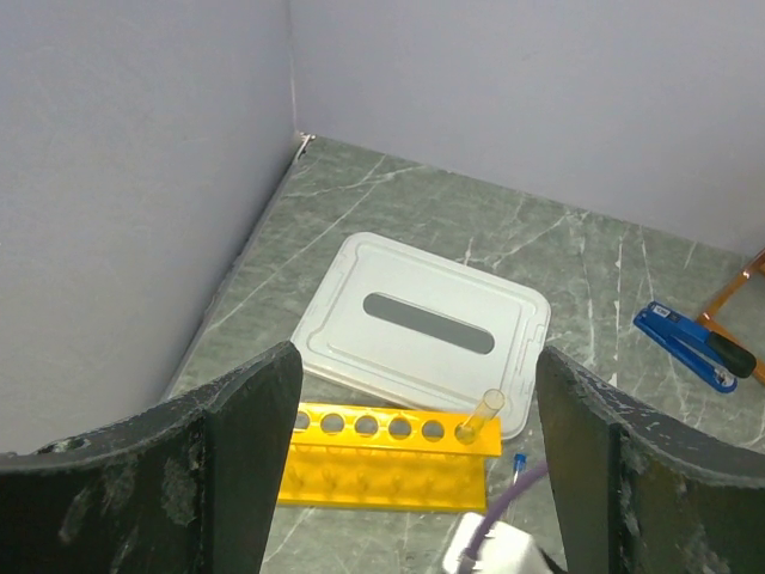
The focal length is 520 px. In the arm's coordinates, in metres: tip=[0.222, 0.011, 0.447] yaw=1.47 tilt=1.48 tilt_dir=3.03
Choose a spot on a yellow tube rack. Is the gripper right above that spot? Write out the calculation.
Yellow tube rack: at (357, 445)
Spot straight below the gripper: (361, 551)
Gap right in the image ~ -0.014 m
Gap up in the image ~ 0.079 m
Image right, in the arm's axes = (cos(yaw), sin(yaw)) = (cos(1.47), sin(1.47)) = (0.101, 0.995)
Image up, in the arm's axes = (-sin(yaw), cos(yaw)) = (-0.995, 0.101)
Move = gap right * image right + gap up * image up = -0.014 * (0.101, 0.995) + 0.079 * (-0.995, 0.101) = (-0.080, -0.006) m
New position = tip + move = (0.222, 0.011) + (-0.080, -0.006) = (0.142, 0.005) m
Length of the move = sqrt((-0.080)**2 + (-0.006)**2) = 0.080 m
Lined up (within 0.02 m)? 0.080 >= 0.02, so no
